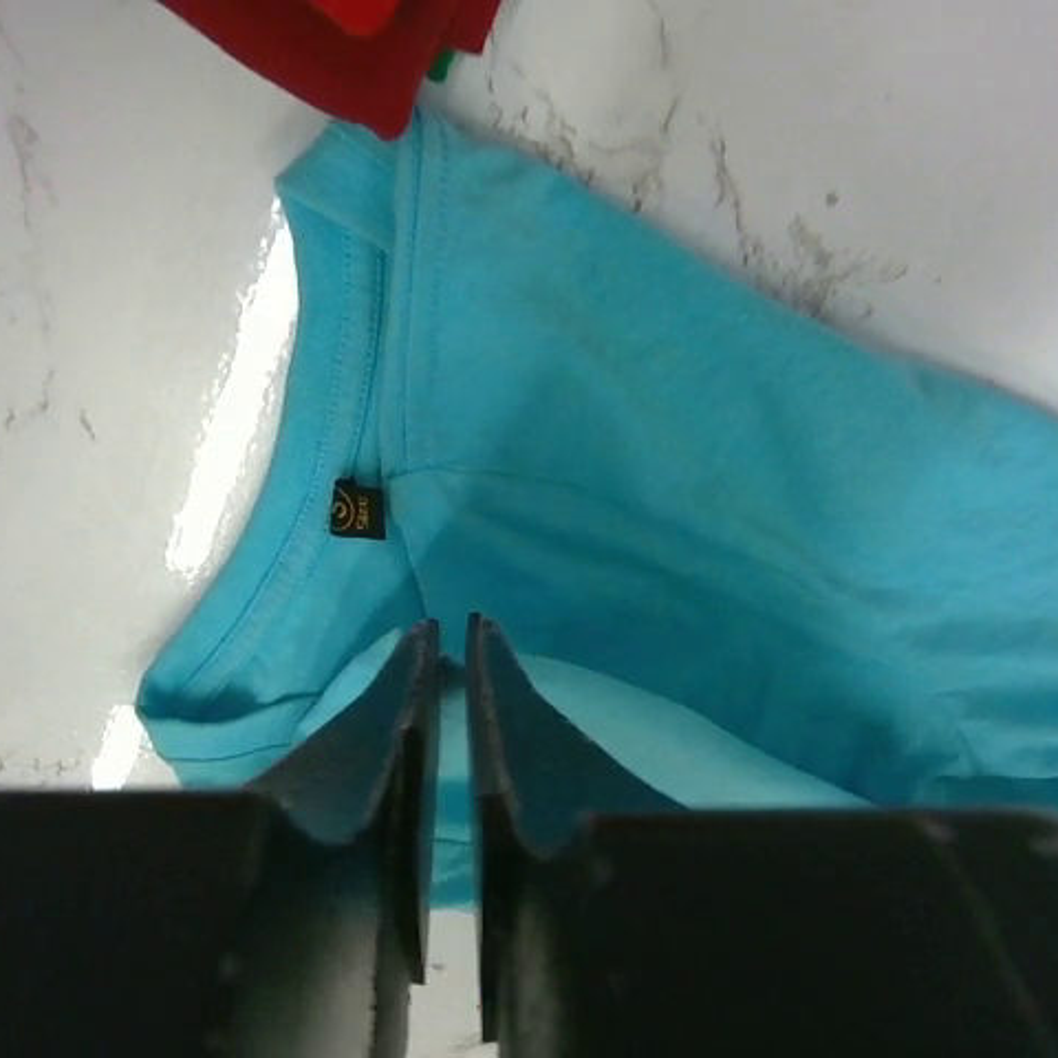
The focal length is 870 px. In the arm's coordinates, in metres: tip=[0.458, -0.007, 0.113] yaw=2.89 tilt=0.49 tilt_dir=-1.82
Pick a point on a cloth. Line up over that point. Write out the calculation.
Cloth: at (812, 549)
Where the gripper would land: (453, 468)
Gap right in the picture ≈ 0.104 m
Gap up in the picture ≈ -0.026 m
Picture right, in the arm's axes = (cos(yaw), sin(yaw)) = (cos(2.89), sin(2.89)) = (-0.969, 0.249)
Picture up, in the arm's axes = (-sin(yaw), cos(yaw)) = (-0.249, -0.969)
Move = gap right × picture right + gap up × picture up = 0.104 × (-0.969, 0.249) + (-0.026) × (-0.249, -0.969) = (-0.094, 0.051) m
Target = tip + move = (0.458, -0.007) + (-0.094, 0.051) = (0.364, 0.044) m
Distance to move = √((-0.094)² + 0.051²) = 0.107 m
Already lined up (within 0.02 m)? 0.107 ≥ 0.02, so no
